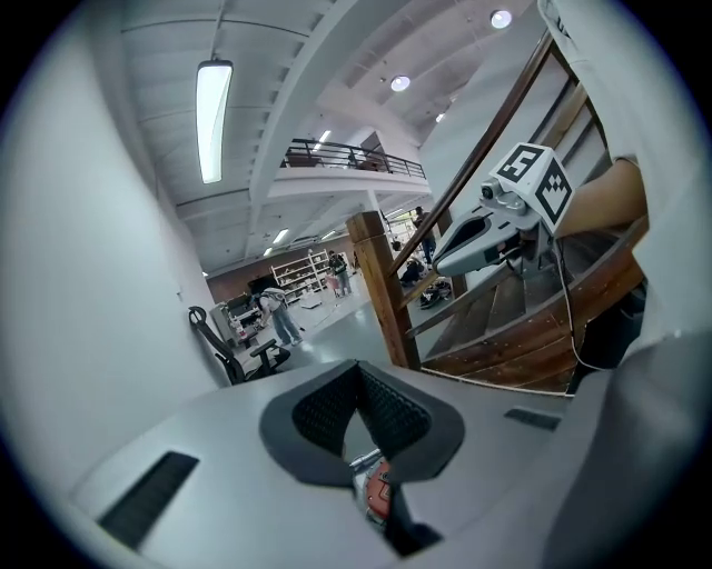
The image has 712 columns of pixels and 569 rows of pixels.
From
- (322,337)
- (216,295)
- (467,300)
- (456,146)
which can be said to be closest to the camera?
(467,300)

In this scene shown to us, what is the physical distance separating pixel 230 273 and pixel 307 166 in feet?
14.55

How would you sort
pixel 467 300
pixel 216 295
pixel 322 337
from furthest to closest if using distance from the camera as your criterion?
pixel 216 295
pixel 322 337
pixel 467 300

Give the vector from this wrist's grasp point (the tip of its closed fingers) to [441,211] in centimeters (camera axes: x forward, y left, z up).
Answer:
(52.4, -35.4, 34.5)

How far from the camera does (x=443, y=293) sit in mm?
2372

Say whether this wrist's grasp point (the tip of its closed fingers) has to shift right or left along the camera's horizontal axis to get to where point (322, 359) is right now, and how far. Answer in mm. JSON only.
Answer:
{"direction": "left", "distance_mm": 413}

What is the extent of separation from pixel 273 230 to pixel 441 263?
15.227 feet

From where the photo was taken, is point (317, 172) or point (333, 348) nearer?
point (333, 348)

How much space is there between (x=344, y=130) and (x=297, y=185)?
3303mm

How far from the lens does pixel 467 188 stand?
60.89 inches

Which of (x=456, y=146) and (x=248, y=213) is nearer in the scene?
(x=456, y=146)

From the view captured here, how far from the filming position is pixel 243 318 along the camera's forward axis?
14.460 feet

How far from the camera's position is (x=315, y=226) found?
5.11 metres

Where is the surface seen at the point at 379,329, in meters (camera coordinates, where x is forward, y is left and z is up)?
(2.248, -0.342, -0.675)

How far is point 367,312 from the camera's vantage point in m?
3.01

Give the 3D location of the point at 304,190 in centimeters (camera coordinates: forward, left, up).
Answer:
(266.1, 88.6, 157.7)

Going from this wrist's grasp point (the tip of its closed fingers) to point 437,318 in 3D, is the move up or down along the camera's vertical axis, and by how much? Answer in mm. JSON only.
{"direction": "down", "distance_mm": 149}

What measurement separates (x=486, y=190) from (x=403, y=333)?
39.47 inches

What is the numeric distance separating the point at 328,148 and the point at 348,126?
1.65 metres

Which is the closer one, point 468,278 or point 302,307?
point 468,278

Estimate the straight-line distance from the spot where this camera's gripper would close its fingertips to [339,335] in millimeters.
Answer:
2501

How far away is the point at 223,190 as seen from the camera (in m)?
1.88

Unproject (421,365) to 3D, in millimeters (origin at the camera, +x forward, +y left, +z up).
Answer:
(1167, -508, -653)

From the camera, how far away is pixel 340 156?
356.3cm

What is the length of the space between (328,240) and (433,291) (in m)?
4.31

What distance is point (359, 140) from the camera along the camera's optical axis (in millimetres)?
4753

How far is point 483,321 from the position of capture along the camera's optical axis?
94.7 cm
